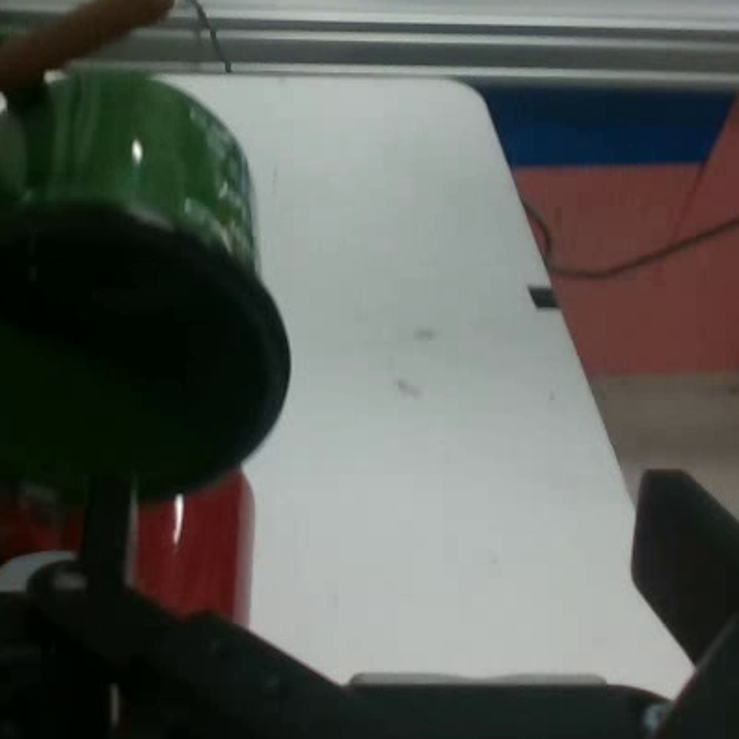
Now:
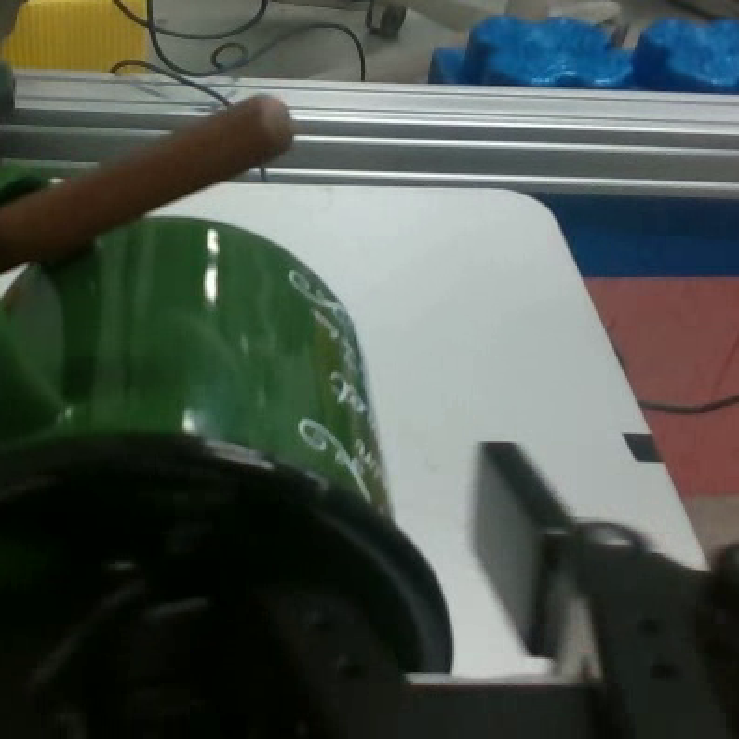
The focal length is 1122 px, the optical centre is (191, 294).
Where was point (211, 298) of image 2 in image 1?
[131, 125]
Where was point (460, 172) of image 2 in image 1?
[410, 66]
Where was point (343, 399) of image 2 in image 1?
[223, 194]
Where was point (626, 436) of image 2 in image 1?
[530, 289]
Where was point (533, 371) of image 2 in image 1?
[453, 235]
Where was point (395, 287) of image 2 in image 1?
[337, 166]
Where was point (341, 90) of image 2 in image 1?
out of view
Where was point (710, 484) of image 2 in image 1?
[651, 361]
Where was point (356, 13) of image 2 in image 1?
out of view
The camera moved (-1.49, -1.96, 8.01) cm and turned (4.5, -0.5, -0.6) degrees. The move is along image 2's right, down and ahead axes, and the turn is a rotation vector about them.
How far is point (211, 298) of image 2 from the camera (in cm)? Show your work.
In image 1: (131, 125)
Lens distortion: small
Corrected for the turn = (131, 125) rotated by (-4.5, 0.5, 0.6) degrees = (143, 214)
Disparity in y = 214 - 298 = -84 px
Pixels from centre = 214 - 294 = -80 px
Depth = (focal length · move down - pixels from centre · move ahead) / disparity = (1122 · (-1.96) - (-80) · 8.01) / (-84) = (-2199.12 - (-640.8)) / (-84) = -1558.32 / (-84) = 18.6 cm
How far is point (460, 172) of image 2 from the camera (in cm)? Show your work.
In image 1: (410, 66)
Lens distortion: small
Corrected for the turn = (410, 66) rotated by (-4.5, 0.5, 0.6) degrees = (419, 159)
Disparity in x = 419 - 460 = -41 px
Pixels from centre = 419 - 191 = 228 px
Depth = (focal length · move right - pixels from centre · move ahead) / disparity = (1122 · (-1.49) - 228 · 8.01) / (-41) = (-1671.78 - 1826.28) / (-41) = -3498.06 / (-41) = 85.3 cm
